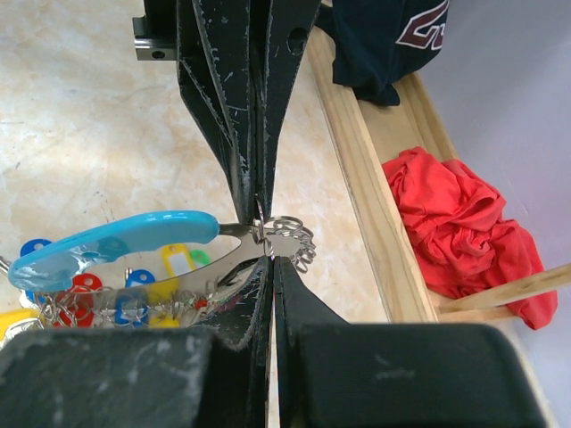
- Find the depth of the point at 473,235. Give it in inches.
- Close to 17.8 in.
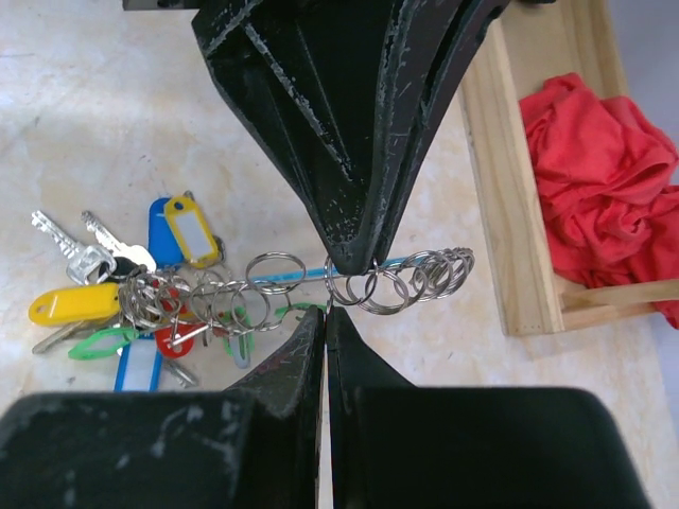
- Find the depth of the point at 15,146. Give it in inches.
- Close to 9.2 in.
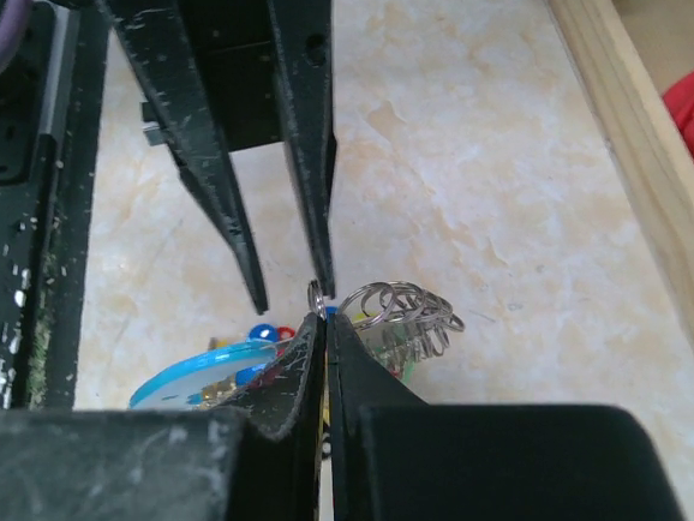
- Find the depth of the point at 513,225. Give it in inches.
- Close to 14.5 in.
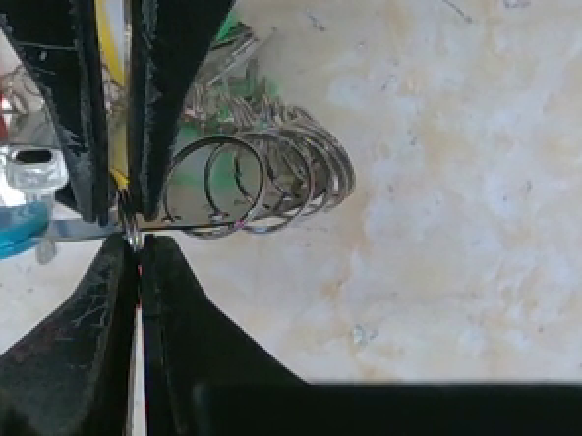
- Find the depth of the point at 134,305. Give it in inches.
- Close to 4.4 in.
